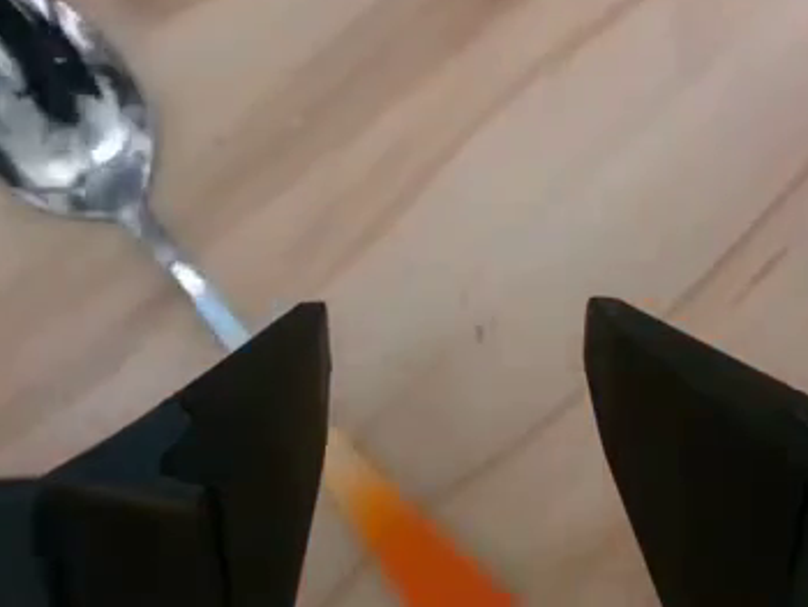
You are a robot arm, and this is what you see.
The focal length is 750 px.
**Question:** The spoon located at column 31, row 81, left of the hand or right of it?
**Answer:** left

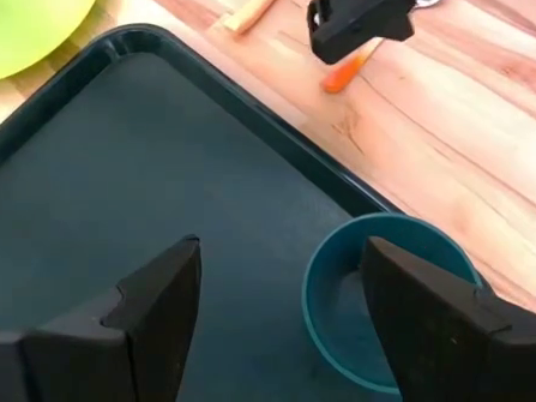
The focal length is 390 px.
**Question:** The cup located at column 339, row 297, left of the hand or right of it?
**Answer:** right

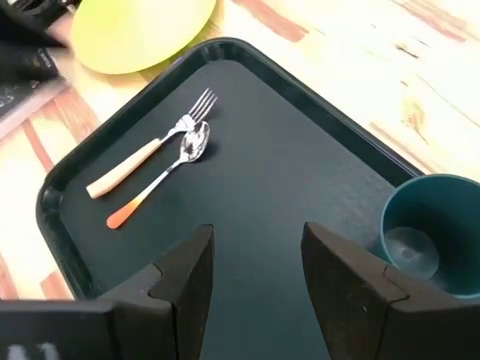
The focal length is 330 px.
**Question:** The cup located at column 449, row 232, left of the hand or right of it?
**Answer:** right

